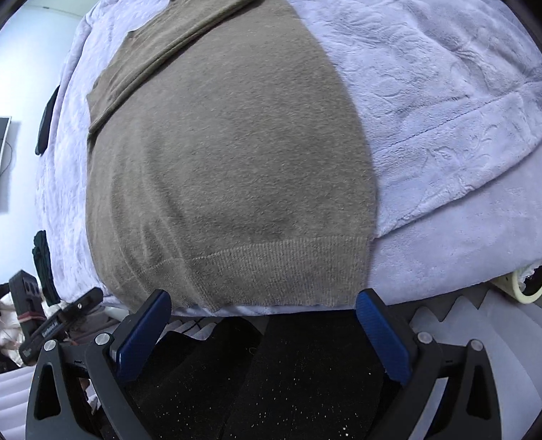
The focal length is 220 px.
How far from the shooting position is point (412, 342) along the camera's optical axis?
61mm

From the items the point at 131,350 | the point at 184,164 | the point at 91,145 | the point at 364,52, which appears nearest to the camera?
the point at 131,350

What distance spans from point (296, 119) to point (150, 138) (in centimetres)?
14.4

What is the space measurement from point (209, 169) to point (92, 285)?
0.30 metres

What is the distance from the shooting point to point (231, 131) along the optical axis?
5.85 inches

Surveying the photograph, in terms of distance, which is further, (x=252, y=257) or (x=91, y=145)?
(x=91, y=145)

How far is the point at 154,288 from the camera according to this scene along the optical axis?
0.20 m

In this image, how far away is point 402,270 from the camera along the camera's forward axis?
5.55 inches

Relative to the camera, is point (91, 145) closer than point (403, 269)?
No

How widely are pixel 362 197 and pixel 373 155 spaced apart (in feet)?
0.10

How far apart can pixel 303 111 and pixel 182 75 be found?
14.2 centimetres

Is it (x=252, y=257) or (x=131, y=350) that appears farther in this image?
(x=252, y=257)

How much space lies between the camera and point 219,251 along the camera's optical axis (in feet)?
0.53

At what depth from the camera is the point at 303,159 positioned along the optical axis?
0.14 metres

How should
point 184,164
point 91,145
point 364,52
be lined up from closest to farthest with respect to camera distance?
point 364,52
point 184,164
point 91,145

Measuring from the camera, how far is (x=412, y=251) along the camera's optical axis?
136 mm

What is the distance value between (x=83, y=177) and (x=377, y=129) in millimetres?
430

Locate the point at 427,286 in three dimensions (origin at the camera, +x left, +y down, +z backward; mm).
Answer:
(-127, 52, -138)

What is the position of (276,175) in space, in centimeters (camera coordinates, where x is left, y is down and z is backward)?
(-0.4, -2.9, -14.3)

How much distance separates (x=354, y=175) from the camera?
0.423 feet

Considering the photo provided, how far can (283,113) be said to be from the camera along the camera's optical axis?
13.5cm

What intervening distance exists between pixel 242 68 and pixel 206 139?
68mm

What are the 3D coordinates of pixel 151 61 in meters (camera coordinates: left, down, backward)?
(0.143, -0.197, -0.186)
